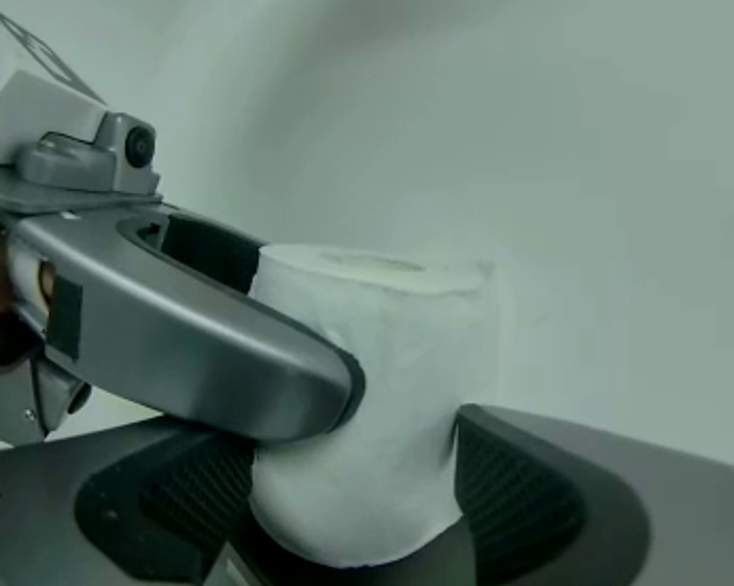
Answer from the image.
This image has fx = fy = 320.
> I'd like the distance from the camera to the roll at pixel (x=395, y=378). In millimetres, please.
~83 mm
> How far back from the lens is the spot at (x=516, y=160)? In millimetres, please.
~167 mm
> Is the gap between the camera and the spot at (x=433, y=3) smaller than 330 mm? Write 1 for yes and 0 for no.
1
